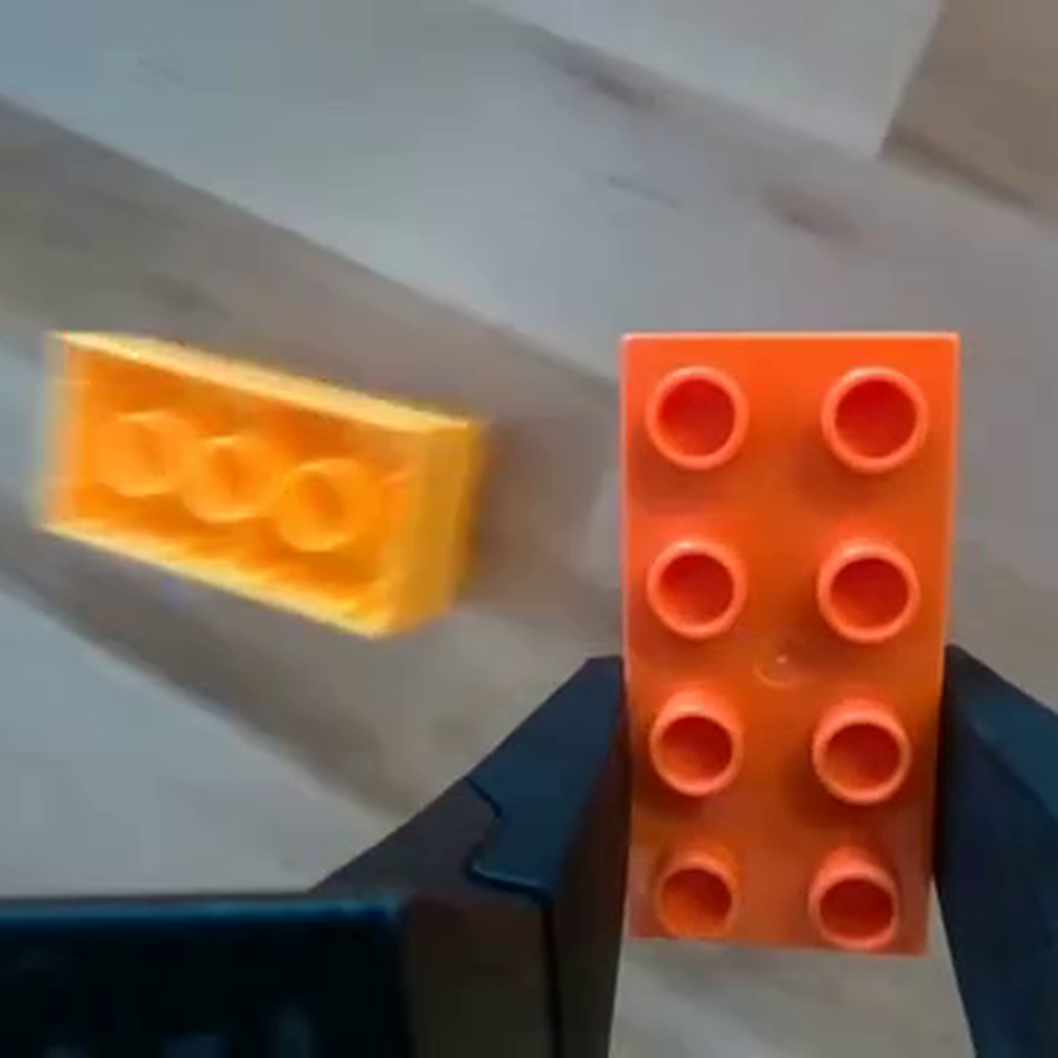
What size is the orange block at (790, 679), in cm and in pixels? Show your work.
Physical size ≈ 5.8 cm
Opposite edges: (790, 336), (790, 944)
Size in pixels = 944 - 336 = 608 px
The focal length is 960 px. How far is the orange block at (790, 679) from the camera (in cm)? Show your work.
Distance = focal length * physical size / size in pixels = 960 * 5.8 / 608 = 9.2 cm
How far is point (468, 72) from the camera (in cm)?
14.3
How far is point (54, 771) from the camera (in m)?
0.184
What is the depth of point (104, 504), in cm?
14.3
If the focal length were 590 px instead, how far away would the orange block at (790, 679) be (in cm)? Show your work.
Distance = focal length * physical size / size in pixels = 590 * 5.8 / 608 = 5.6 cm
